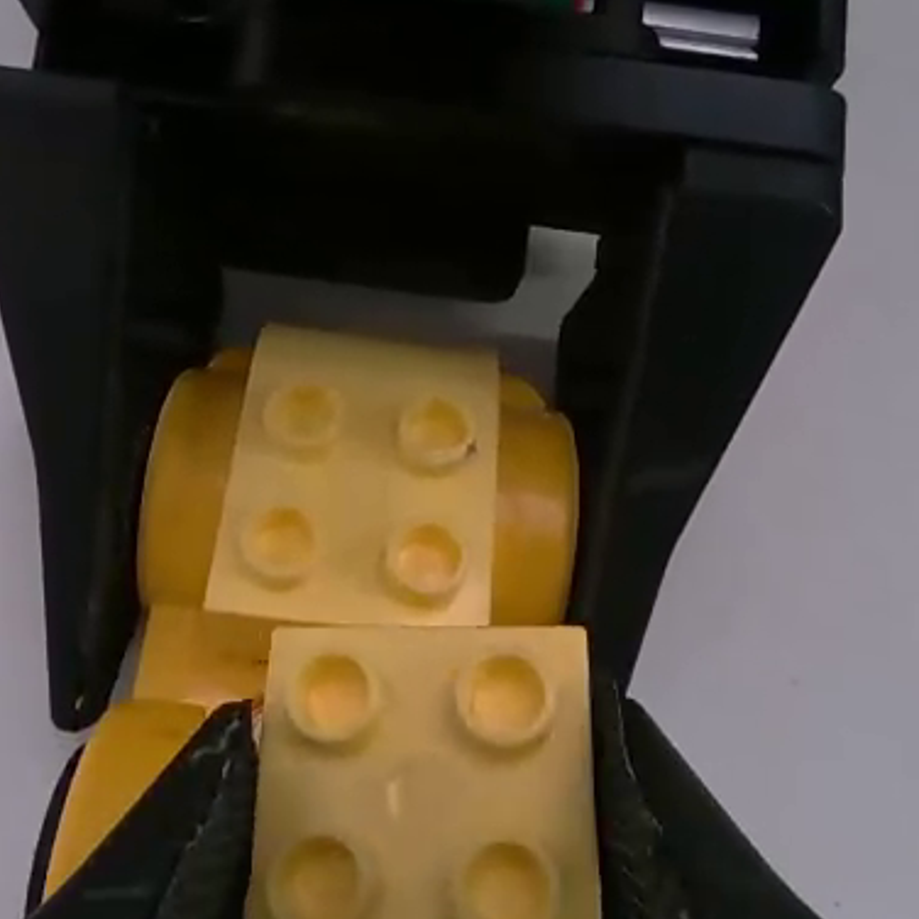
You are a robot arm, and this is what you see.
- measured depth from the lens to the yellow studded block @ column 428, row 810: 0.09 m
